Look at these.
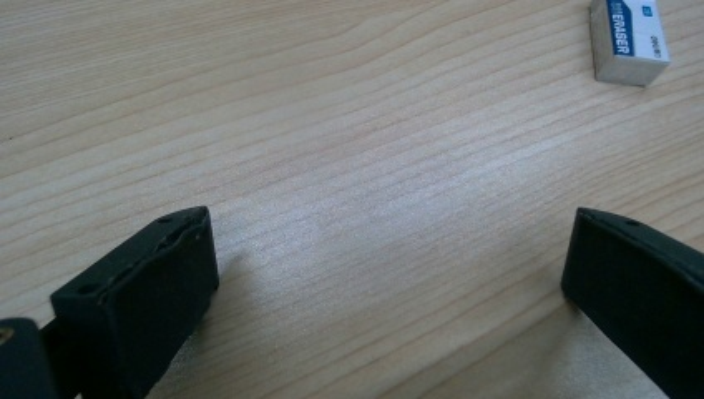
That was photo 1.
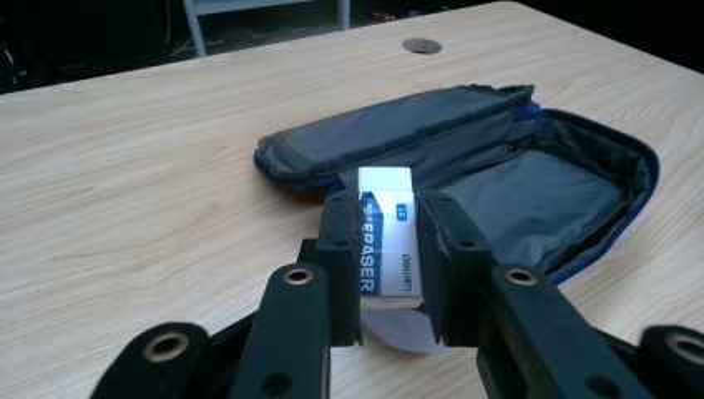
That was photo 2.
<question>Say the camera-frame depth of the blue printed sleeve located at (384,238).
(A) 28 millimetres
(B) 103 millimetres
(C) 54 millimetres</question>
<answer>(B)</answer>
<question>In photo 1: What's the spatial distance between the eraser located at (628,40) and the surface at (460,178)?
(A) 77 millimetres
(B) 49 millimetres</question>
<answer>(A)</answer>
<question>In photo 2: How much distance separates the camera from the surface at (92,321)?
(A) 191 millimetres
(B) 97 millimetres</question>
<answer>(A)</answer>
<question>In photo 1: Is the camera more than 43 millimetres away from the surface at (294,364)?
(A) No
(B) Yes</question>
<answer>(B)</answer>
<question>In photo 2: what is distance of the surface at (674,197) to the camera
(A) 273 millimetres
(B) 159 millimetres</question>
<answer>(A)</answer>
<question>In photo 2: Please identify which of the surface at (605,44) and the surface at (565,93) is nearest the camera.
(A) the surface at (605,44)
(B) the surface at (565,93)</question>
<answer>(B)</answer>
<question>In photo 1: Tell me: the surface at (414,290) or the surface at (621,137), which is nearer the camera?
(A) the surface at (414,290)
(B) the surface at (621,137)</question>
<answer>(A)</answer>
